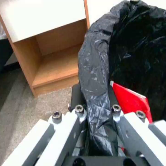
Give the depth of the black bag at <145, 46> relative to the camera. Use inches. Approximately 7.4 inches.
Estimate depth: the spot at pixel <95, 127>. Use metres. Roughly 0.083 metres.
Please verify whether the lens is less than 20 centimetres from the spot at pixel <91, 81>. yes
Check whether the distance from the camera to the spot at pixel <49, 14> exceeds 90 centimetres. no
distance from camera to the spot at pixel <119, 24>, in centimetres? I'd say 14.7 centimetres.
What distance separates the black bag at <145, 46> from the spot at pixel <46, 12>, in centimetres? It comes to 43.9 centimetres.
